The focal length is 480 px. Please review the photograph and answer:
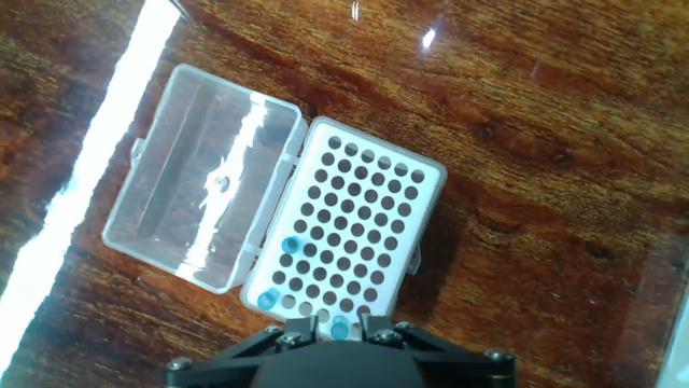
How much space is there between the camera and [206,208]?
33.6cm

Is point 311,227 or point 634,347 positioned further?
point 634,347

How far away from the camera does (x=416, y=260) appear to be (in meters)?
0.334

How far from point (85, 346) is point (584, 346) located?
0.340 metres

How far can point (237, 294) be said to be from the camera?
1.096ft

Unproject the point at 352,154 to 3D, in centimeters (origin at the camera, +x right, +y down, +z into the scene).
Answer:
(0.3, -2.0, 28.4)

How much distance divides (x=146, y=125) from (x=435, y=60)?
0.207 m

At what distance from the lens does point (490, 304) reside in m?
0.338

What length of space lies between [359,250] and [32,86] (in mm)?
255

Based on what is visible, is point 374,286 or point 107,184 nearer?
point 374,286

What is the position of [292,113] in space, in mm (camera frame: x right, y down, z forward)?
(-39, -53, 340)

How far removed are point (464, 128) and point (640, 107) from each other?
12.7 cm

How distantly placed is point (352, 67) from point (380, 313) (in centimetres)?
17.2

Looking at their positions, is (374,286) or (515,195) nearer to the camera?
(374,286)

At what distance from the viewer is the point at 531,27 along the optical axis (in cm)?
35.0

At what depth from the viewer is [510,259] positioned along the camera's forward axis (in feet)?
1.116

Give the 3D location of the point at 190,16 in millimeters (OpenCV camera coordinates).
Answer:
(-111, -121, 344)

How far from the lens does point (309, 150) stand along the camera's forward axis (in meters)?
0.283

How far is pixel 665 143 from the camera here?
34.8cm

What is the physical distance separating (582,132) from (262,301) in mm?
250

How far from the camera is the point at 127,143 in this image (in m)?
0.338
